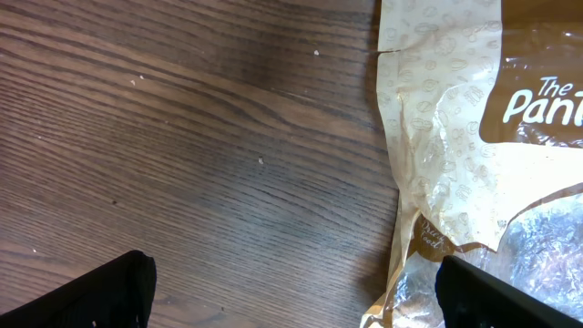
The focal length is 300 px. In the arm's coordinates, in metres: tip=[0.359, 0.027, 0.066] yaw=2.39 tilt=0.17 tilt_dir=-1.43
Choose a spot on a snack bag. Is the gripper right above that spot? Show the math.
Snack bag: pixel (480, 82)
Spot straight below the gripper: (309, 181)
Gap right in the picture ≈ 0.066 m
Gap up in the picture ≈ 0.055 m
Picture right, in the arm's axes = (cos(yaw), sin(yaw)) = (cos(2.39), sin(2.39)) = (-0.731, 0.683)
Picture up, in the arm's axes = (-sin(yaw), cos(yaw)) = (-0.683, -0.731)
Move = gap right × picture right + gap up × picture up = 0.066 × (-0.731, 0.683) + 0.055 × (-0.683, -0.731) = (-0.086, 0.005) m
Target = tip + move = (0.359, 0.027) + (-0.086, 0.005) = (0.273, 0.032) m
Distance to move = √((-0.086)² + 0.005²) = 0.086 m
Lined up (within 0.02 m)? 0.086 ≥ 0.02, so no
